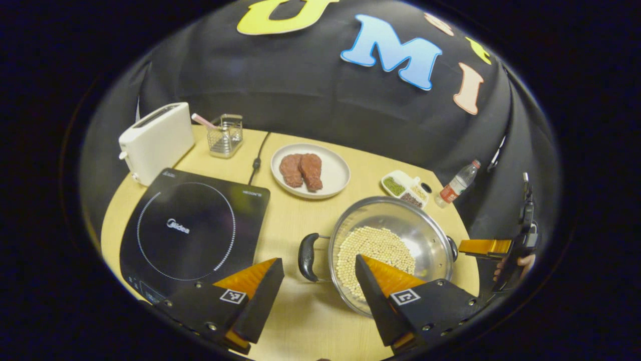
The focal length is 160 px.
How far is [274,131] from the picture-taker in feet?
1.922

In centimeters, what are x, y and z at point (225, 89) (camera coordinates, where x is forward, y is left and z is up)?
(42.3, 35.6, 40.2)

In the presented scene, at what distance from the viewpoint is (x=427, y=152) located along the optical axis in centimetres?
64.7

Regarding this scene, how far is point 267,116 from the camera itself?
534 millimetres

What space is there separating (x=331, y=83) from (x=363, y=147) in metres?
0.324

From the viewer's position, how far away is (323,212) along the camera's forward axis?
36.2cm

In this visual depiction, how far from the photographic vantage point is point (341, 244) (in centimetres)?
28.6

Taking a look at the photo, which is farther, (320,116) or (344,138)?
(344,138)

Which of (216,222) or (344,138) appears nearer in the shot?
(216,222)

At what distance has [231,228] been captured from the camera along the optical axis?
8.67 inches

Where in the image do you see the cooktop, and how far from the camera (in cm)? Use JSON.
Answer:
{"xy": [190, 225], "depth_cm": 19.3}

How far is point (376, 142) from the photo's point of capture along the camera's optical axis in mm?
624

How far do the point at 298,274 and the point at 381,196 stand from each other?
0.239 metres

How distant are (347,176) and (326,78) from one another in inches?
15.25

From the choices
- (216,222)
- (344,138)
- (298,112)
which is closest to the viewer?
(216,222)

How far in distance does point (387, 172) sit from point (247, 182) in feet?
1.552

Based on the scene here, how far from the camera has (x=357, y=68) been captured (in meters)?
0.397

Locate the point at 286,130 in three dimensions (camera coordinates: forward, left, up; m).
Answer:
(0.583, 0.131, 0.239)
